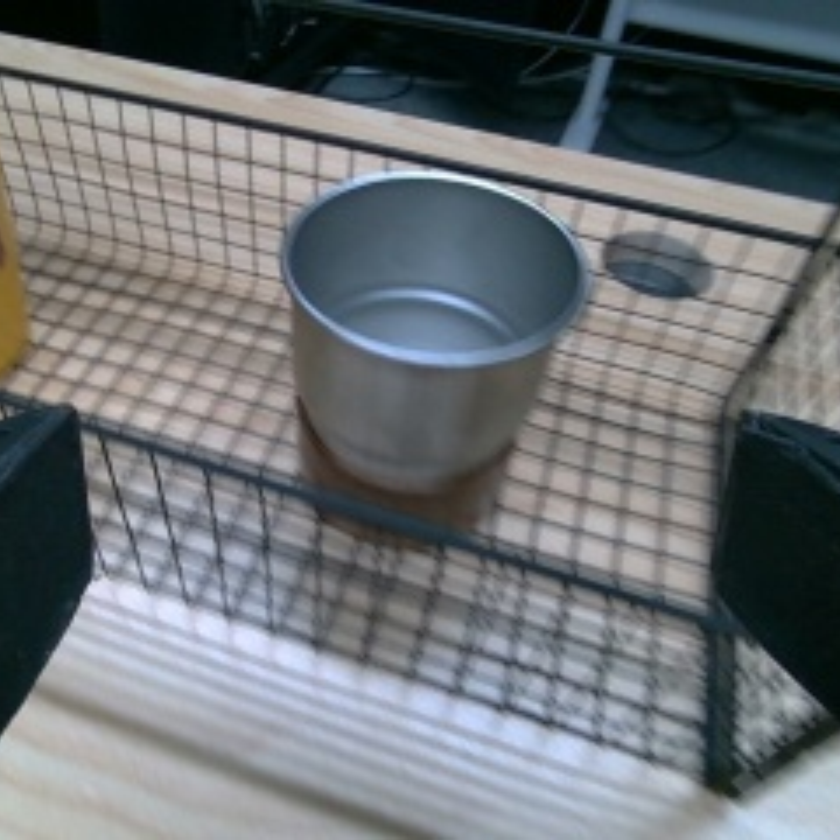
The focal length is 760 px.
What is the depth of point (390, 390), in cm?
18.0
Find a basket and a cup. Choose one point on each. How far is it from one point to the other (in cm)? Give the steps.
Basket: at (544, 610), depth ≈ 22.4 cm
Cup: at (435, 271), depth ≈ 24.1 cm
Difference in the image plane ≈ 10.8 cm
Depth difference = 24.1 − 22.4 = 1.7 cm
Total distance = √(difference in the image plane² + depth difference²) = √(10.8² + 1.7²) = 10.9 cm
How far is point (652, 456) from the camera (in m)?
0.263
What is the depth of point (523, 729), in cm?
20.1
